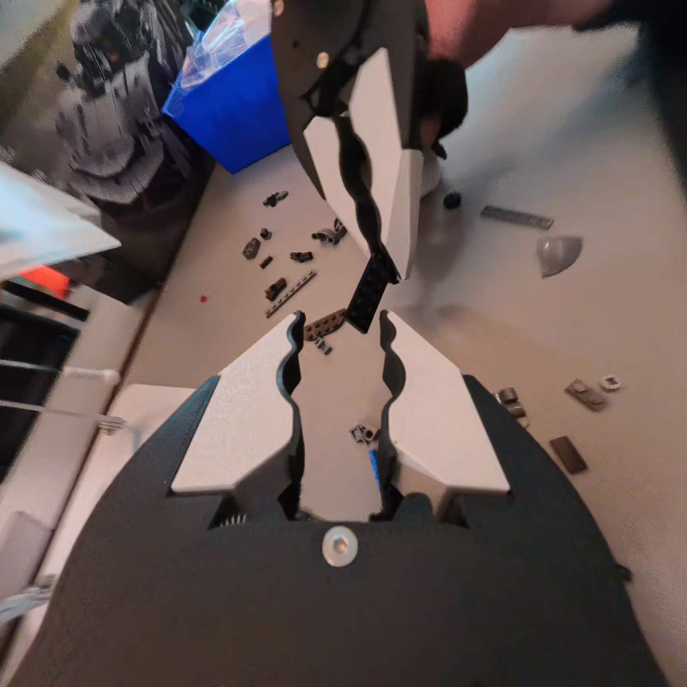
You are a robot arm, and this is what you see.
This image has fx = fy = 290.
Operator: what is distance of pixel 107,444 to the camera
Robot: ~310 millimetres
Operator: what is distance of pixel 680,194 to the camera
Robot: ~170 millimetres
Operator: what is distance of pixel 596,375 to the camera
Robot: ~153 millimetres
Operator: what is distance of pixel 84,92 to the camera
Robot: ~326 millimetres
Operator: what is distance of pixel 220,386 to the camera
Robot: ~88 millimetres
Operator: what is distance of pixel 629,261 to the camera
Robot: ~168 millimetres
